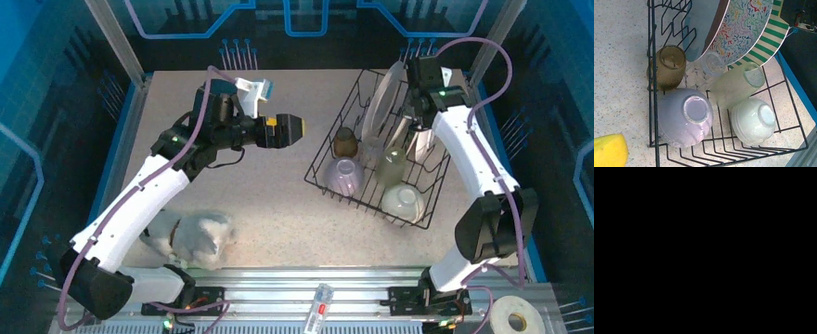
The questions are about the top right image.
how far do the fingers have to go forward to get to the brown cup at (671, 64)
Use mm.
That'd be 252 mm.
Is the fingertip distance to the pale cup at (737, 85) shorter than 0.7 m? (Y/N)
Y
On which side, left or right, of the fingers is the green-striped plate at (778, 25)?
Going by the photo, right.
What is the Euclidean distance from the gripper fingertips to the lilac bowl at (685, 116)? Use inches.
Close to 10 in.
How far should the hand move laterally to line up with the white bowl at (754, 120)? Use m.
Around 0.06 m to the right.
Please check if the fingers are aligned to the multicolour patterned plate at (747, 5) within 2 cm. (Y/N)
N
